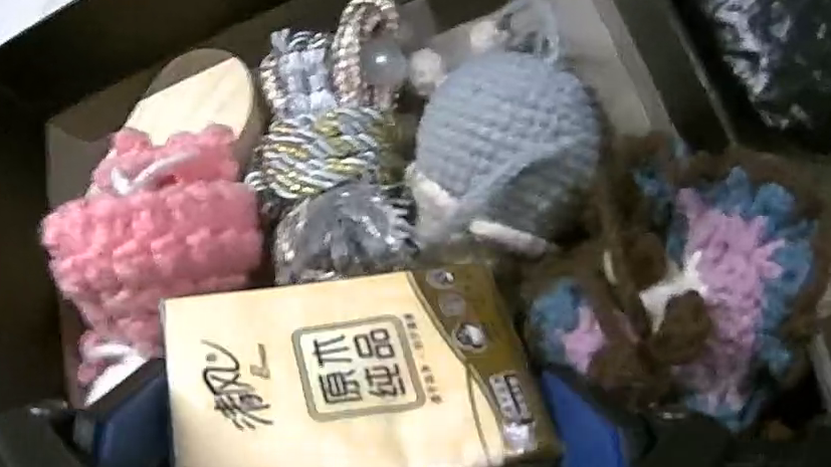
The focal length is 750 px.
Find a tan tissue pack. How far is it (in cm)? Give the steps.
Position in the image: (331, 411)
Endpoints: (174, 431), (536, 387)
Apparent span = √((536 − 174)² + (431 − 387)²) = 365 px
True span ≈ 6.1 cm
Depth = focal length × true span / apparent span = 750 × 6.1 / 365 = 12.5 cm
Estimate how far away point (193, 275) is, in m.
0.18
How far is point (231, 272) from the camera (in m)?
0.18
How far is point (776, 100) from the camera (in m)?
0.13
